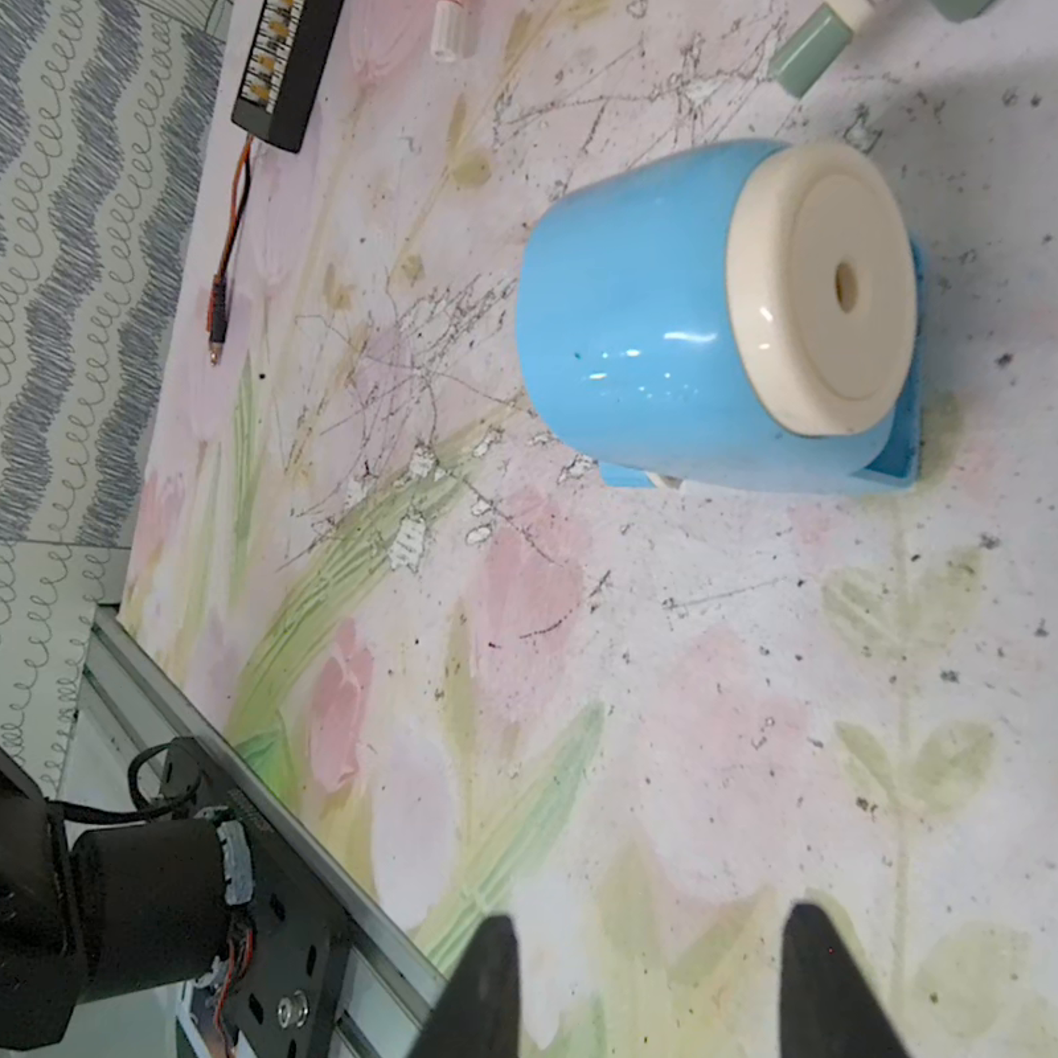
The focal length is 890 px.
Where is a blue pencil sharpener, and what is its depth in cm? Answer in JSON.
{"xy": [714, 286], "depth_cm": 14.8}
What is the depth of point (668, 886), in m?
0.24
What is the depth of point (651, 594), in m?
0.26
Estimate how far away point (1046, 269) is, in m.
0.19
